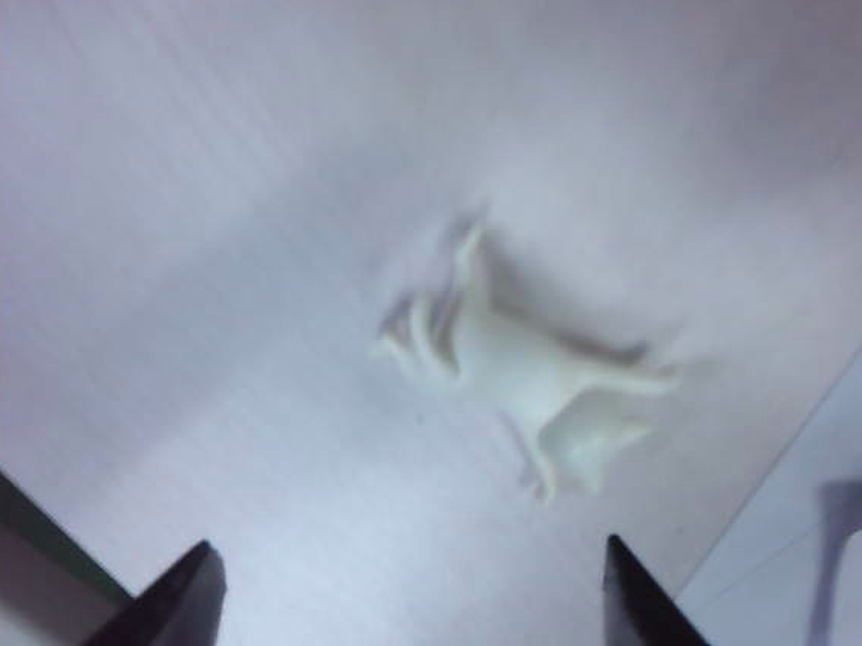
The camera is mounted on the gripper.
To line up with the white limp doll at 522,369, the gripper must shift right.
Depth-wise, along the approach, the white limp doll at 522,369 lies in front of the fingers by 6.2 cm.
